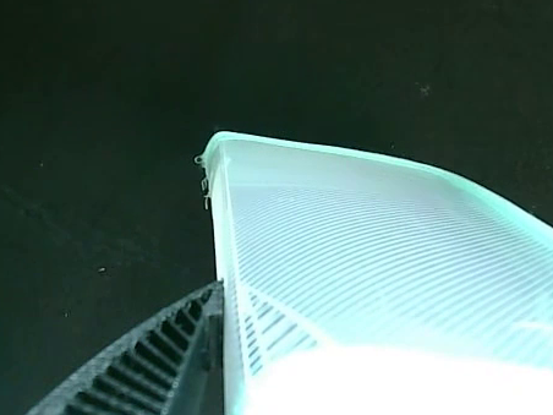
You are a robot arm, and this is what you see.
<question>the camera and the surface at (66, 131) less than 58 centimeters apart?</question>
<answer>Yep</answer>
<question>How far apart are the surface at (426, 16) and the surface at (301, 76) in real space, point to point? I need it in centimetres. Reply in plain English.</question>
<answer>That's roughly 8.5 centimeters.</answer>
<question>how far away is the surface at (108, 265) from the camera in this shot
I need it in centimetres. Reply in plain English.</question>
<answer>Close to 29.1 centimeters.</answer>
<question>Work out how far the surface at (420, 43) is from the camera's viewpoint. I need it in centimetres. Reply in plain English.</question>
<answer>Depth: 32.9 centimeters.</answer>
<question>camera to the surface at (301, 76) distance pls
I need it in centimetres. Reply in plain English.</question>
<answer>Estimated at 32.1 centimeters.</answer>
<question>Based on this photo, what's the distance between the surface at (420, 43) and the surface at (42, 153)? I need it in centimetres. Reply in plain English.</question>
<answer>roughly 22.4 centimeters</answer>
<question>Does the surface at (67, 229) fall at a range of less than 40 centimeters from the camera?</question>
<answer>Yep</answer>
